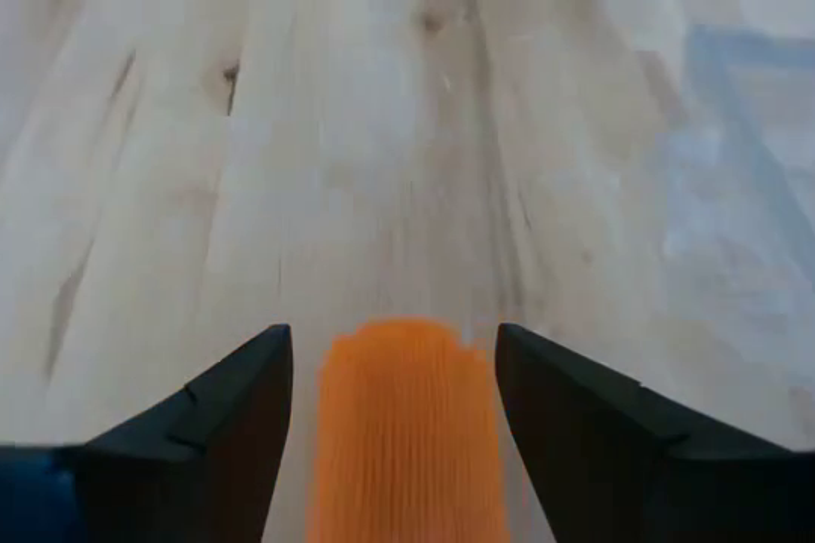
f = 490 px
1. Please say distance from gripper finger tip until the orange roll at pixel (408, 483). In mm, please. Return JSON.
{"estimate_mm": 39}
